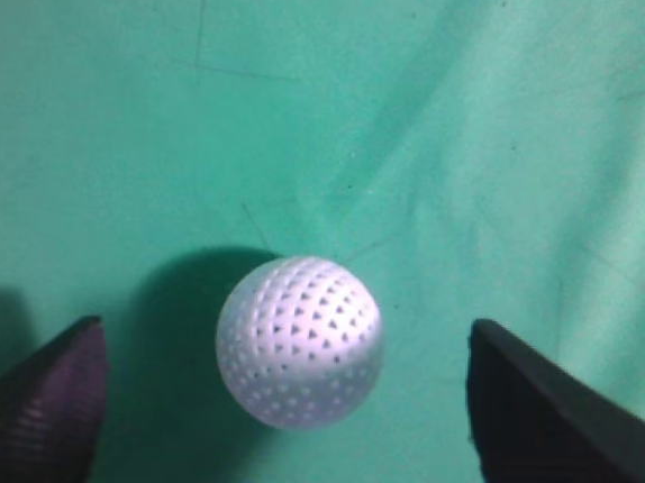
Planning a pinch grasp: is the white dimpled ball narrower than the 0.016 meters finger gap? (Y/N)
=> N
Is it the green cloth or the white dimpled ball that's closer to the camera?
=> the white dimpled ball
